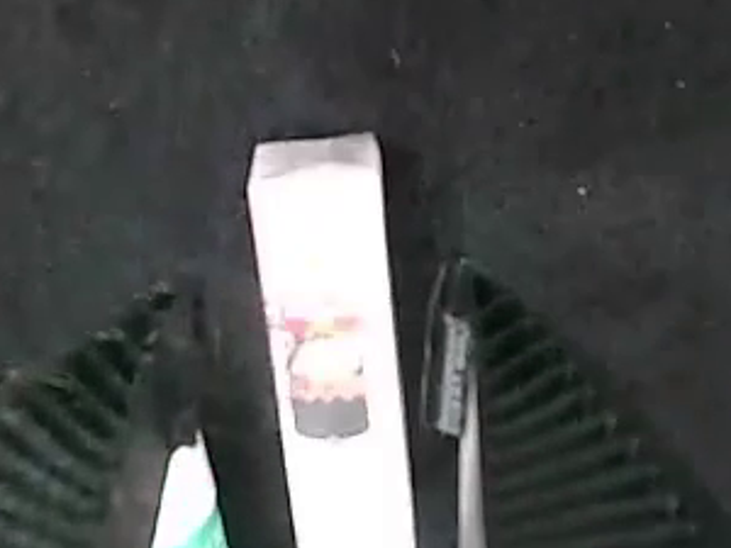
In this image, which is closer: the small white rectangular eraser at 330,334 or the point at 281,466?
small white rectangular eraser at 330,334
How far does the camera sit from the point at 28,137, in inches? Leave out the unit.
5.7
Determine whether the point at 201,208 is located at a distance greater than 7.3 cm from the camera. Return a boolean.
true
